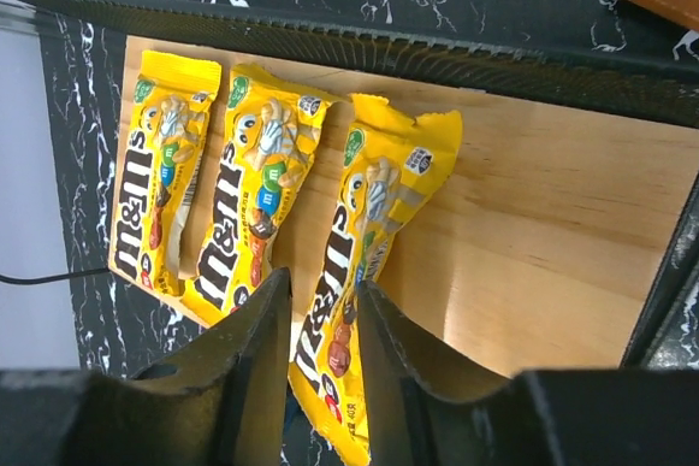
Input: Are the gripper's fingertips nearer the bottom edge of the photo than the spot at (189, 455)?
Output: no
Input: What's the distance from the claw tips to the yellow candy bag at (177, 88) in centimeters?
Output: 15.2
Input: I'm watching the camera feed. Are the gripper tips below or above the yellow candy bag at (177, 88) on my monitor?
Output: below
